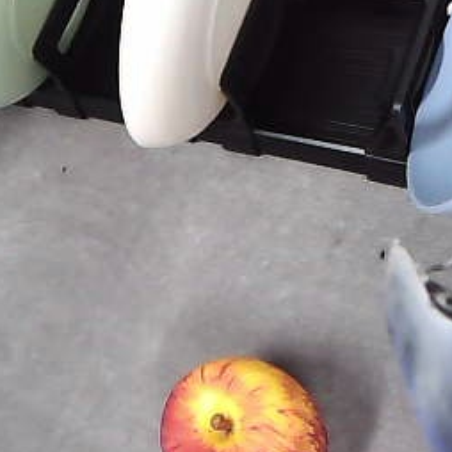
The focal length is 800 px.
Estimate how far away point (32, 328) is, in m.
0.493
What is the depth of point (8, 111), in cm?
58.9
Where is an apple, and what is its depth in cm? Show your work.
Location: (242, 440)
Edges: (161, 441), (326, 441)
Apparent span = 326 - 161 = 165 px
Actual span ≈ 7.3 cm
Depth = focal length · actual span / apparent span = 800 · 7.3 / 165 = 35.4 cm
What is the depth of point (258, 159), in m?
0.478
